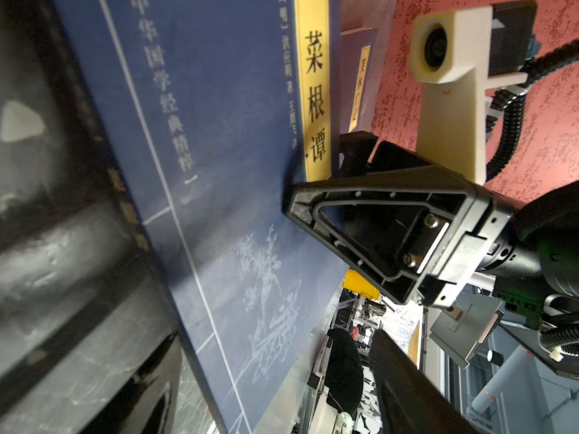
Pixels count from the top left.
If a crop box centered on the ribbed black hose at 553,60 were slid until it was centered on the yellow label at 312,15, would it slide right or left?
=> Left.
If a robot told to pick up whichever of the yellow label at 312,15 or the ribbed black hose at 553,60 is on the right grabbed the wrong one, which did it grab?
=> The yellow label.
